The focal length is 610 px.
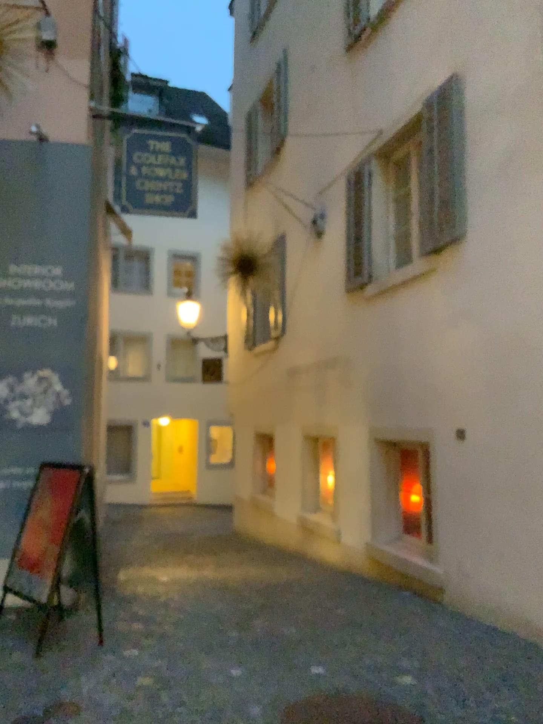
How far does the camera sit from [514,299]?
4211 millimetres

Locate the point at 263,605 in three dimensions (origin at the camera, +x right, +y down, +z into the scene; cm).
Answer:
(-6, 200, 488)

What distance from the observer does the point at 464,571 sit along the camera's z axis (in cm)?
470

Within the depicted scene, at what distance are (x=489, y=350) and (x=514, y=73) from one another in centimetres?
195

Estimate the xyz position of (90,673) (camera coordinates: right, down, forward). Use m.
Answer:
(-1.00, 1.77, 3.38)

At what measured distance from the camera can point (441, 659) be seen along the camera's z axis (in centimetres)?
371

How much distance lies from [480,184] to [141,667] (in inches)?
161

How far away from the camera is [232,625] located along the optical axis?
436 centimetres

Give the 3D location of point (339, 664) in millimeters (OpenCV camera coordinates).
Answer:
(417, 1874, 3686)

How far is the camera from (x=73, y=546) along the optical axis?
407 centimetres

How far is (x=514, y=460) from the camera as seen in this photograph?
4.20 m

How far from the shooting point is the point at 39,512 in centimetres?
395

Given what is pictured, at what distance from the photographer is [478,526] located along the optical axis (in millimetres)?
4551

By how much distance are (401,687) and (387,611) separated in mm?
1456

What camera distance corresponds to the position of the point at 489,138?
460cm
